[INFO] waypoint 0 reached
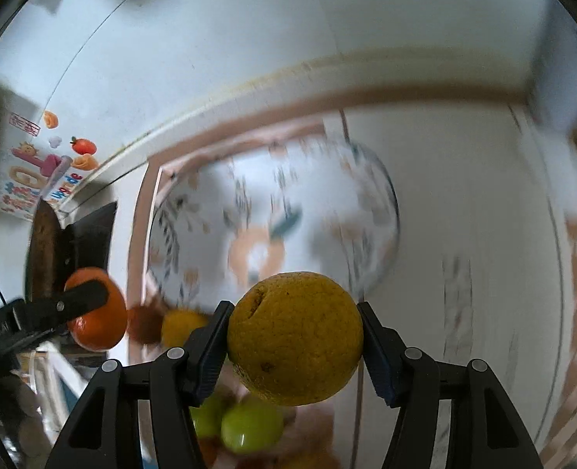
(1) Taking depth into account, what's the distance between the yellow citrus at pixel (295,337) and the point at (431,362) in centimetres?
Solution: Estimated: 5.1 centimetres.
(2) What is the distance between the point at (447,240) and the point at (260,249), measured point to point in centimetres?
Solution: Looks like 17.4 centimetres.
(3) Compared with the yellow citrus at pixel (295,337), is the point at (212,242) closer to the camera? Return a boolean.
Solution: False
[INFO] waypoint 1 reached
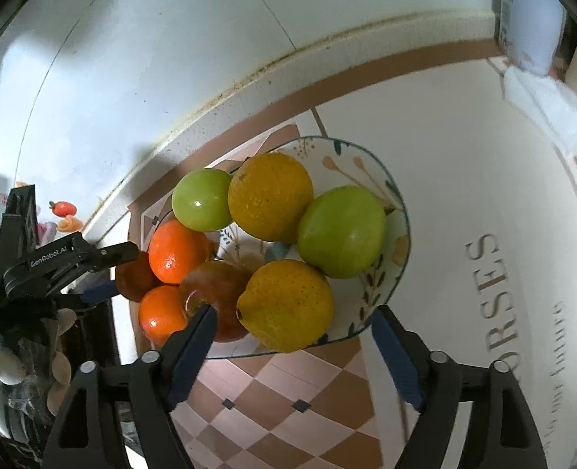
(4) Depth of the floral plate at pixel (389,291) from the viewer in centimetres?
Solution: 13.5 centimetres, roughly.
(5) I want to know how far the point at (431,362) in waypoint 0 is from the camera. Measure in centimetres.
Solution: About 6.5 centimetres from the camera.
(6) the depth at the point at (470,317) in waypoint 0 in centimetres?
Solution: Looks like 15.3 centimetres.
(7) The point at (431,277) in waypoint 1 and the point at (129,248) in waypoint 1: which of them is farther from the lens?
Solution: The point at (129,248) in waypoint 1 is further away.
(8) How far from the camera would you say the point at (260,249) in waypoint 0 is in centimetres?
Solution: About 23.1 centimetres from the camera.
